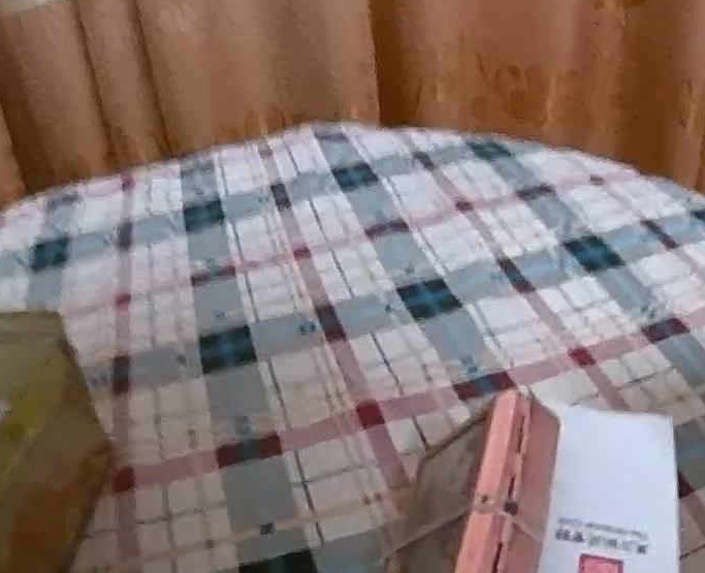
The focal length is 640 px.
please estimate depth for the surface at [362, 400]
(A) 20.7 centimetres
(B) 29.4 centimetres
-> A
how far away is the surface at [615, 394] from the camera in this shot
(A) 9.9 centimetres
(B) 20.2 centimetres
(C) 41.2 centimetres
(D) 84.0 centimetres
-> B
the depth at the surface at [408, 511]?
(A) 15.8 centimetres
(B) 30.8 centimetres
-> A
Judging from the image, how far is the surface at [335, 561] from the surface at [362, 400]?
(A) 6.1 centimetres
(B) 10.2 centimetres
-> A
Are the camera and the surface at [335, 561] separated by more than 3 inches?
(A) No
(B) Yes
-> B
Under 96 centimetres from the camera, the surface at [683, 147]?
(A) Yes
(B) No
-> A
